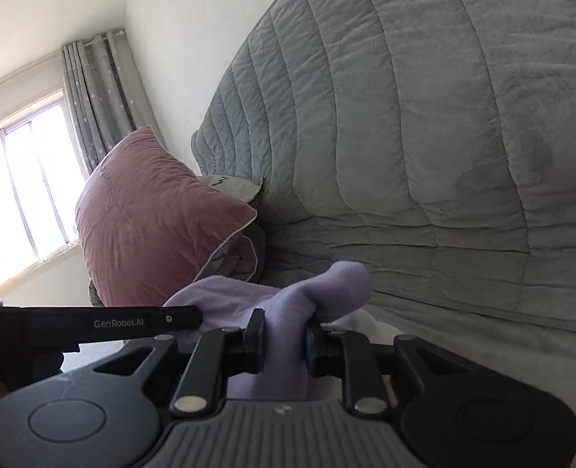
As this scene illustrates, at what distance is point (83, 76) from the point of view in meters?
1.916

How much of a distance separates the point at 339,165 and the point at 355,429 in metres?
0.449

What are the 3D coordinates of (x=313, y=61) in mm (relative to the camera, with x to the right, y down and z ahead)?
(47, -308, 487)

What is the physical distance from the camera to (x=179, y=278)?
0.596 m

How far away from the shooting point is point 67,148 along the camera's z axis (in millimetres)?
2092

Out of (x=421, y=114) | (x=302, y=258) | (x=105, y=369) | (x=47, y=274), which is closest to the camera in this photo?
(x=105, y=369)

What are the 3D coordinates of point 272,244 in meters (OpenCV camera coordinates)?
(-0.041, 0.029, 0.813)

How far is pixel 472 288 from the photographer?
1.005ft

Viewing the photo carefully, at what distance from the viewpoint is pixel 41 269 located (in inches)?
73.71

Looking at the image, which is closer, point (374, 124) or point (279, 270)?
point (374, 124)

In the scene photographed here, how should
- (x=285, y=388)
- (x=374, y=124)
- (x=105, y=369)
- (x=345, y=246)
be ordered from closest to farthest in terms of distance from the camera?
(x=105, y=369) < (x=285, y=388) < (x=374, y=124) < (x=345, y=246)

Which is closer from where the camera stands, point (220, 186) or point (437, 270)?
point (437, 270)

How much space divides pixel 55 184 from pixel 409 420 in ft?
9.401

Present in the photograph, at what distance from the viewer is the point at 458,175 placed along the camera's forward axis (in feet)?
0.959

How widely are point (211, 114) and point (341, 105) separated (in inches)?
26.85

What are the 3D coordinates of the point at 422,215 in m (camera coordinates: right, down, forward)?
(0.171, -0.025, 0.365)

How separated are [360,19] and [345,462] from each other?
0.498 meters

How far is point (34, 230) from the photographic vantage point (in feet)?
6.356

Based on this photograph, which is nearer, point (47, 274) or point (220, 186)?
point (220, 186)

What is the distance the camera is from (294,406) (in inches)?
2.22

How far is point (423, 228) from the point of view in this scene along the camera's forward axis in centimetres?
38.1

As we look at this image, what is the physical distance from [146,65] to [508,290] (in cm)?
248.3

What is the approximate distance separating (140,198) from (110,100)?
2063 mm
